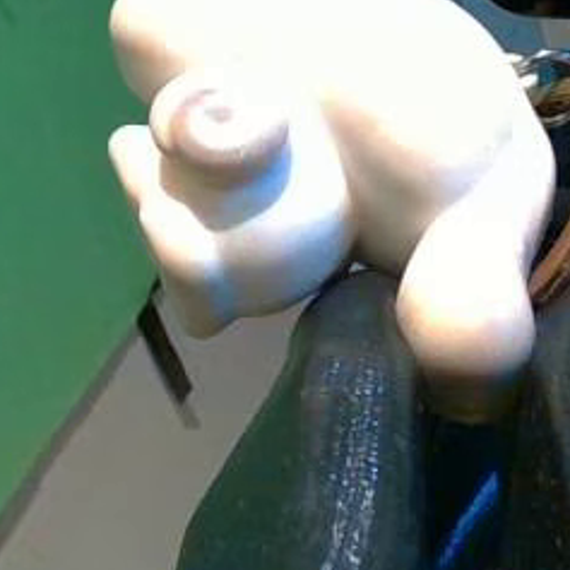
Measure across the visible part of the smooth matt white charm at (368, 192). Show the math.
Physical span ≈ 4.1 cm
Endpoints: (128, 192), (551, 192)
Span in pixels = 551 - 128 = 423 px
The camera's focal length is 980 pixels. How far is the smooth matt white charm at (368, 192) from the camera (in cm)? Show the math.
Depth = focal length × physical span / span in pixels = 980 × 4.1 / 423 = 9.5 cm
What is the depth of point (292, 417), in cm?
7.2
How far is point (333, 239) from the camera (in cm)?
9.4
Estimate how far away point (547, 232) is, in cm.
9.8
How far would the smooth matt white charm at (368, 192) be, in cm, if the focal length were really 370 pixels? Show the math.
Depth = focal length × physical span / span in pixels = 370 × 4.1 / 423 = 3.6 cm
